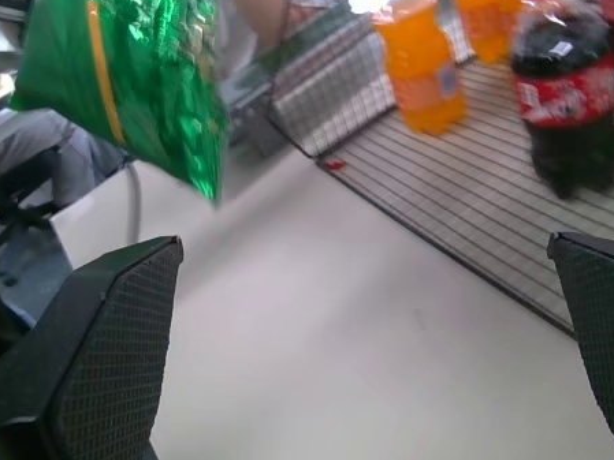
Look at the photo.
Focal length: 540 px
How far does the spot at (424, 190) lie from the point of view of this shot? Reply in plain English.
Around 17.7 inches.
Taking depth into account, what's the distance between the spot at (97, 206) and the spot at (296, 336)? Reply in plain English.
roughly 17.8 inches
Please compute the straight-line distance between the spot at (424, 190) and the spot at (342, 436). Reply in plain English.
My estimate is 8.7 inches.
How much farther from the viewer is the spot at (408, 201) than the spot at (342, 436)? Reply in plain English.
Approximately 5.5 inches.
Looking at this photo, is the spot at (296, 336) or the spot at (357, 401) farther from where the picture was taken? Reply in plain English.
It's the spot at (296, 336).
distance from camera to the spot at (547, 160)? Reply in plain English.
Roughly 13.9 inches from the viewpoint.
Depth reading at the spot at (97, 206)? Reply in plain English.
28.6 inches, roughly.
